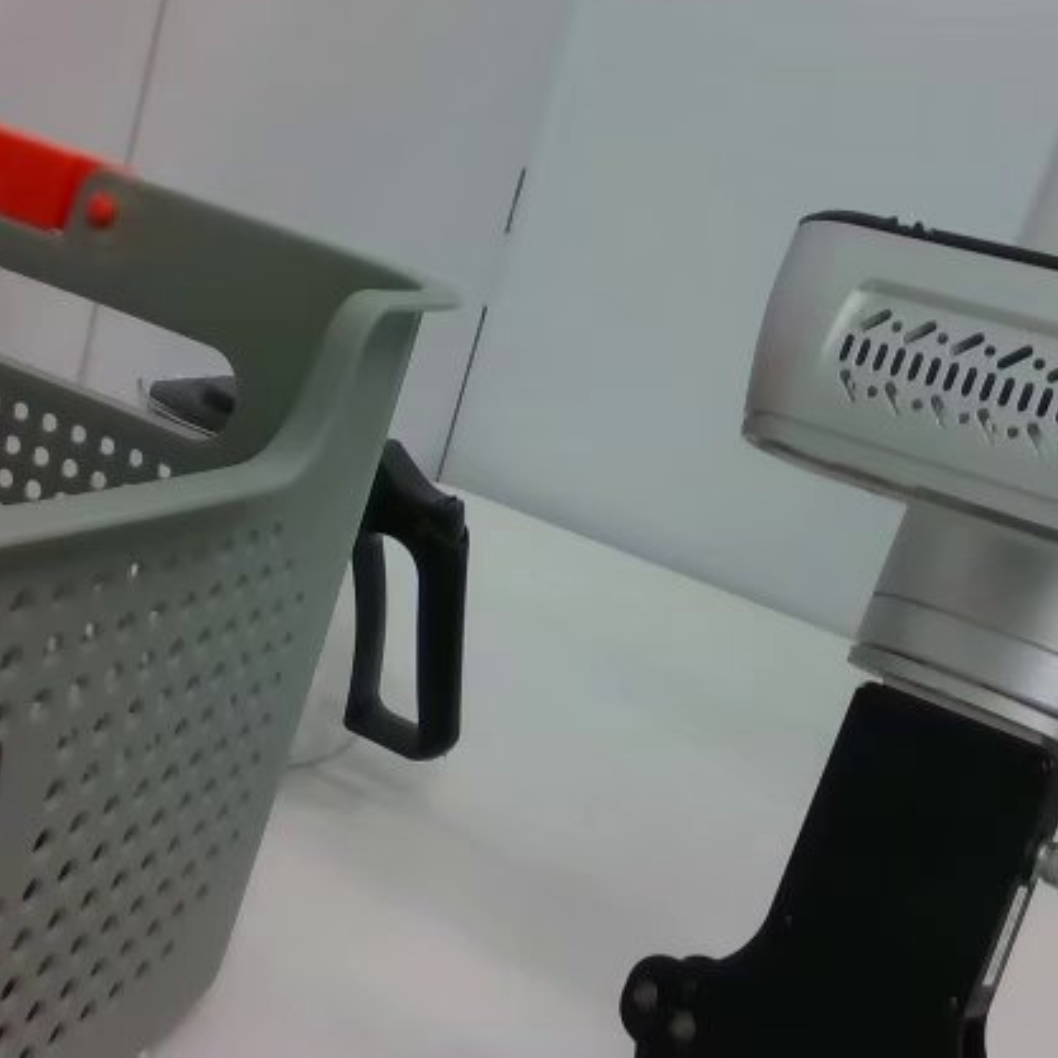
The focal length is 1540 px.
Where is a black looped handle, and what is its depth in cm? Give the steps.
Pixel: (407, 511)
Edges: (401, 754), (415, 462)
Apparent size = sqrt((415 - 401)^2 + (754 - 462)^2) = 292 px
Real size: about 10.0 cm
Depth = focal length * real size / apparent size = 1540 * 10.0 / 292 = 52.7 cm
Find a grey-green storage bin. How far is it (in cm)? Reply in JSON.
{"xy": [59, 602], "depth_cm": 25.9}
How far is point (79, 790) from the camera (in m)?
0.29
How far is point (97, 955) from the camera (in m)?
0.32
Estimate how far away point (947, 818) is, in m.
0.31
